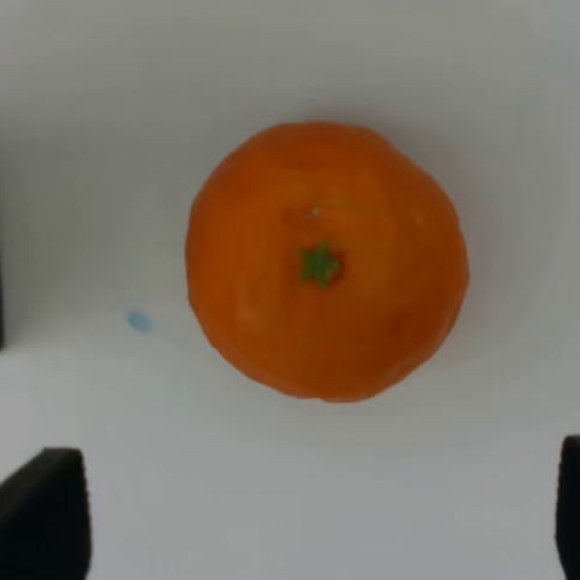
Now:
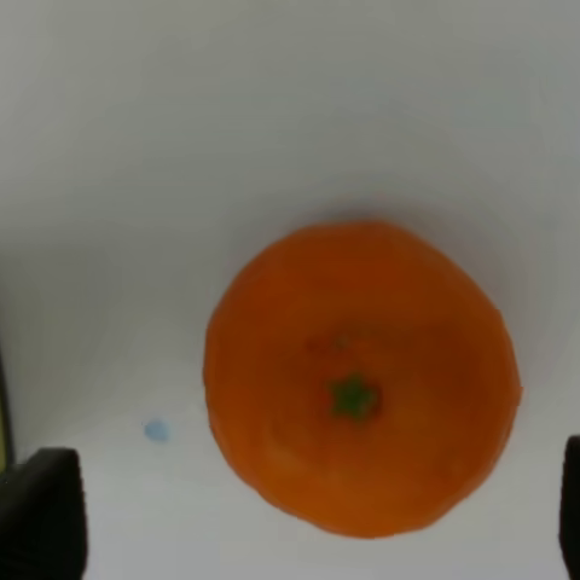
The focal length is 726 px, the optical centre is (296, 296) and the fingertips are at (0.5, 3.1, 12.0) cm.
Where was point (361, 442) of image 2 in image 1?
[326, 305]
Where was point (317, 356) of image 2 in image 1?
[290, 226]
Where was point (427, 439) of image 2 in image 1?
[384, 305]
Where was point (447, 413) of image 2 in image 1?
[403, 285]
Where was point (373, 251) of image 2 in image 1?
[345, 142]
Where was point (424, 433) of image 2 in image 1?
[382, 300]
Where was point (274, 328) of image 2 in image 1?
[252, 202]
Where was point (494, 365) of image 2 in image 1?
[447, 250]
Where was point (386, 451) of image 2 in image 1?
[347, 314]
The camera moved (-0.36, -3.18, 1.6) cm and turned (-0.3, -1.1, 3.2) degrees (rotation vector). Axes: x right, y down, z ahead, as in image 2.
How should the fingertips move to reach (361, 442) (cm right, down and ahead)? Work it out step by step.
Match in image 1: (326, 305)
Lens distortion: small
Without the rotation = (326, 305) rotated by (0.3, 1.1, -3.2) degrees = (340, 299)
Parallax in y = 299 - 442 = -143 px
Pixels from centre = 299 - 296 = 3 px
Depth = (focal length · move down - pixels from centre · move ahead) / parallax = (726 · (-3.18) - 3 · 1.6) / (-143) = (-2308.68 - 4.8) / (-143) = -2313.48 / (-143) = 16.2 cm
Right of the camera = (x - centre x) · depth / focal length = (361 - 296) · 16.2 / 726 = 1.5 cm
Down from the camera = (y - centre y) · depth / focal length = (442 - 296) · 16.2 / 726 = 3.3 cm
From the fingertips = (right, down, depth) - fingertips = (1.5, 3.3, 16.2) - (0.5, 3.1, 12.0) = (1.0, 0.2, 4.2) cm
Between the fingers? no
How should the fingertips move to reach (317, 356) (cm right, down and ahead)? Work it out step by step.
Match in image 1: (290, 226)
Lens distortion: small
Without the rotation = (290, 226) rotated by (0.3, 1.1, -3.2) degrees = (300, 222)
Parallax in y = 222 - 356 = -134 px
Pixels from centre = 222 - 296 = -74 px
Depth = (focal length · move down - pixels from centre · move ahead) / parallax = (726 · (-3.18) - (-74) · 1.6) / (-134) = (-2308.68 - (-118.4)) / (-134) = -2190.28 / (-134) = 16.3 cm
Right of the camera = (x - centre x) · depth / focal length = (317 - 296) · 16.3 / 726 = 0.5 cm
Down from the camera = (y - centre y) · depth / focal length = (356 - 296) · 16.3 / 726 = 1.3 cm
From the fingertips = (right, down, depth) - fingertips = (0.5, 1.3, 16.3) - (0.5, 3.1, 12.0) = (0.0, -1.8, 4.3) cm
Between the fingers? no
